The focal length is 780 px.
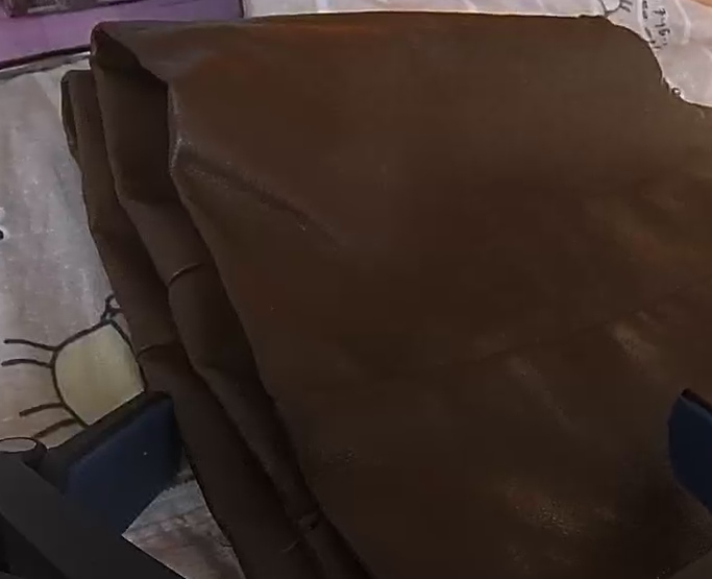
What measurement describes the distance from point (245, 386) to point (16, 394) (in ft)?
0.159

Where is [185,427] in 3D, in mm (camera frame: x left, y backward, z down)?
(29, -131, 24)

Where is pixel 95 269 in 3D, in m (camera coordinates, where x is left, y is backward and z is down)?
(0.060, -0.173, -0.004)

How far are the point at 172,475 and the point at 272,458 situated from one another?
1.8 centimetres

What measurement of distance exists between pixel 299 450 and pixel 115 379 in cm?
4.7

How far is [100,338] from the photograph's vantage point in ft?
0.520

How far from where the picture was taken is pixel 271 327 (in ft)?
0.453

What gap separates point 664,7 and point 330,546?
17.19 inches

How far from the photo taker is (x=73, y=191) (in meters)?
0.190

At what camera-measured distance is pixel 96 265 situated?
0.174 m

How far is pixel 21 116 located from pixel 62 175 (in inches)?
1.29

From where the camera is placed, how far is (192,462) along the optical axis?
129mm

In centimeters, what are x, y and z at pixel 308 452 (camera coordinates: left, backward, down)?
(0.8, -12.7, 2.7)

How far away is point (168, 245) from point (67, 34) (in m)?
0.153

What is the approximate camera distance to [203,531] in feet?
0.411

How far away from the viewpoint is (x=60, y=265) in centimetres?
17.1

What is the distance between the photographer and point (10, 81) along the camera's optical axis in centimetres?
23.8

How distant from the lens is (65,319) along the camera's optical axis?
0.160 metres
